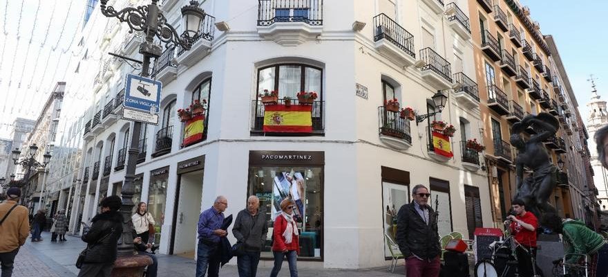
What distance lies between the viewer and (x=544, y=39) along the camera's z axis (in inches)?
1348

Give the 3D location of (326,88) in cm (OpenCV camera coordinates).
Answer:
(71, -157, 1108)

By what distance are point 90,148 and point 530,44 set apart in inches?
1342

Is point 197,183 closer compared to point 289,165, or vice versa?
point 289,165

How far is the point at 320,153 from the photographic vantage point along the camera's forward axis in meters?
10.5

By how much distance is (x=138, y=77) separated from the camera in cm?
575

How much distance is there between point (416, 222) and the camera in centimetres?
459

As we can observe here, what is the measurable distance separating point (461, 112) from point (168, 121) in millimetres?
13474

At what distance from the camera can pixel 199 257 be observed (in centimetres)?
586

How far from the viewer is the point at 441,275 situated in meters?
5.13

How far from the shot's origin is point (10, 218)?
17.8 feet

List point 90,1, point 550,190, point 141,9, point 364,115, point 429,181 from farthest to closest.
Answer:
point 90,1
point 429,181
point 364,115
point 550,190
point 141,9

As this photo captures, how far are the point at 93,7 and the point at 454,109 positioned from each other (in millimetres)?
42086

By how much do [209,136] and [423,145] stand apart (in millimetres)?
7968

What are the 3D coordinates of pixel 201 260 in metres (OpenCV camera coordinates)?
(-1.69, 2.00, 5.82)

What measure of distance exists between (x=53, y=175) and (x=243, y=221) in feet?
119

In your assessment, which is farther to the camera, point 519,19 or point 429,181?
point 519,19

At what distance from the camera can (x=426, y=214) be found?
4.81 m

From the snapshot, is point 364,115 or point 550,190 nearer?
point 550,190

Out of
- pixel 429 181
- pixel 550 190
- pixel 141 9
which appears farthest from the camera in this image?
pixel 429 181

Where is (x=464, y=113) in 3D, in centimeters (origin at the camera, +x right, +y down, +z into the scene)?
(785, -123, 1723)

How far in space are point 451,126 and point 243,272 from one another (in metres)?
11.3

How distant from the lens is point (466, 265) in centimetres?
505
